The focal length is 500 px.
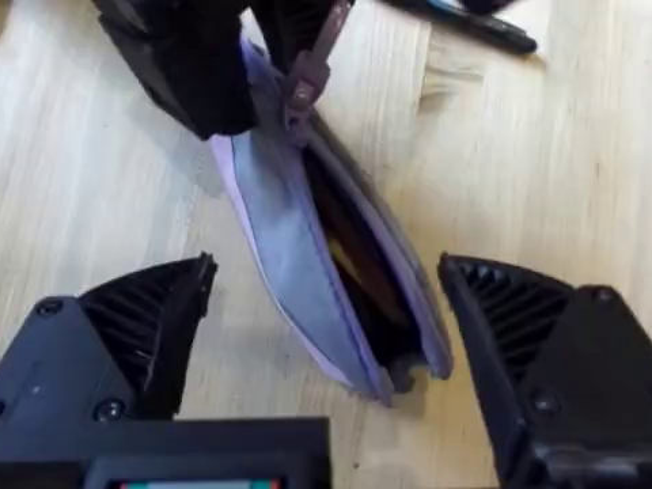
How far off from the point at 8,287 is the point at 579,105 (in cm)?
41.5

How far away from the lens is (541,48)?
0.379 metres

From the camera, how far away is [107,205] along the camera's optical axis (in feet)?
1.030

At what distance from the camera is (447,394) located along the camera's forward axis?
33.9cm

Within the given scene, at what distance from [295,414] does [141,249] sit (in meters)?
0.144

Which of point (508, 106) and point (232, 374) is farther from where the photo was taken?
point (508, 106)

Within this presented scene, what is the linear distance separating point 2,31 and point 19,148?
78 mm

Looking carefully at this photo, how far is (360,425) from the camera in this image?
1.071ft

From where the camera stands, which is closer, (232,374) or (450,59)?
(232,374)

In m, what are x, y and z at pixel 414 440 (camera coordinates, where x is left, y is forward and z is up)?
(-0.059, 0.331, -0.130)

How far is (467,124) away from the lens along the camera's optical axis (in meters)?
0.362

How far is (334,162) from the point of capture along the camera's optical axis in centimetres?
23.9

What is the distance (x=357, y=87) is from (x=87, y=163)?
187mm

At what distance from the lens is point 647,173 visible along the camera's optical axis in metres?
0.383

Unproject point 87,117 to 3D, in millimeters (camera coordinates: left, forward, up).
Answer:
(153, 317, 82)

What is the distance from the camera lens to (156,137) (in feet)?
1.061

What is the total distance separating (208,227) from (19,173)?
120 mm

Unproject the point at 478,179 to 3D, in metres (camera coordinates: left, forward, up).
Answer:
(-0.110, 0.358, 0.047)

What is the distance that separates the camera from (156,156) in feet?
1.056

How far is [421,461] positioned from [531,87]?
0.281 metres

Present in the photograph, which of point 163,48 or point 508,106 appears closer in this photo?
point 163,48

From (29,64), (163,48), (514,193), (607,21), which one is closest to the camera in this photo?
(163,48)

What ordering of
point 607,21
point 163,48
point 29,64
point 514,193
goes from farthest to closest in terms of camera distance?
1. point 607,21
2. point 514,193
3. point 29,64
4. point 163,48
